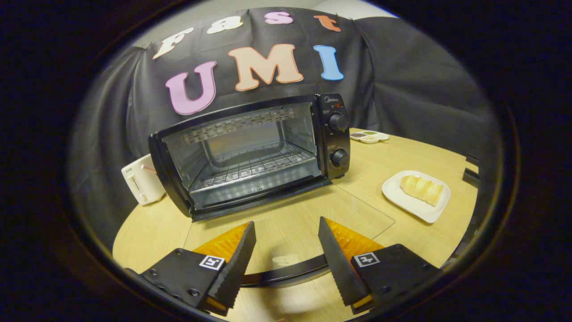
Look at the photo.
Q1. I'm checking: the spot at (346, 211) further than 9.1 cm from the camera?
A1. Yes.

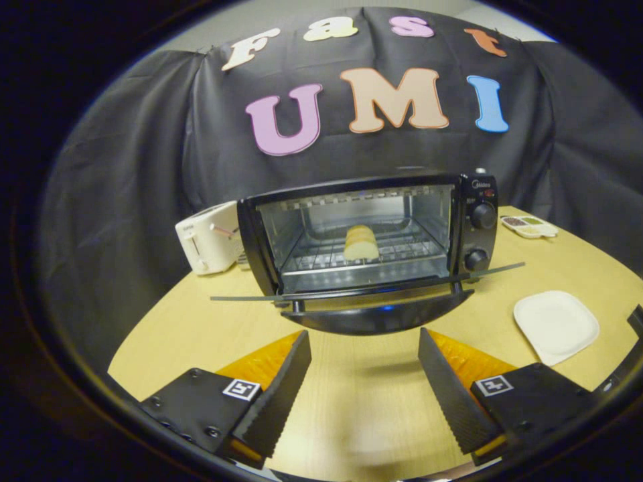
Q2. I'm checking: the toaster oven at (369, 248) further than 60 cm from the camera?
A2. No.

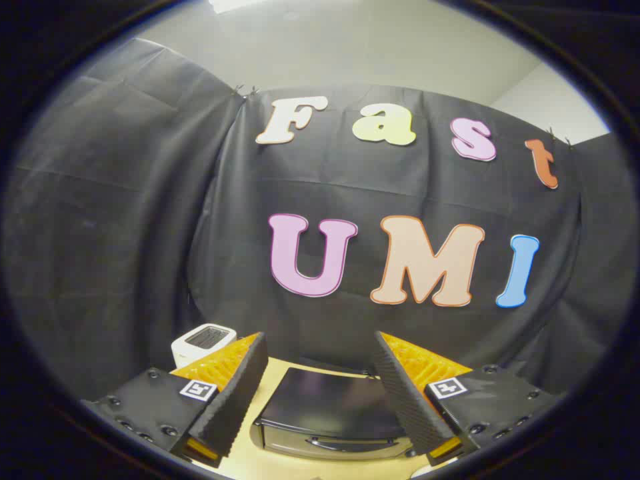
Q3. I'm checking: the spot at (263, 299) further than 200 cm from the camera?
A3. No.

